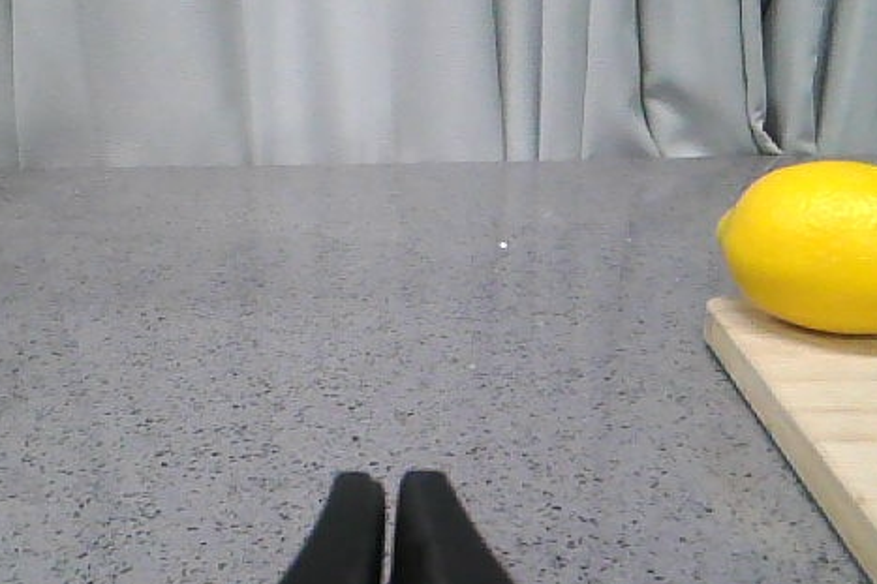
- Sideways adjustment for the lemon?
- 16.2 centimeters to the right
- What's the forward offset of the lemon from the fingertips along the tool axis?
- ~20.4 centimeters
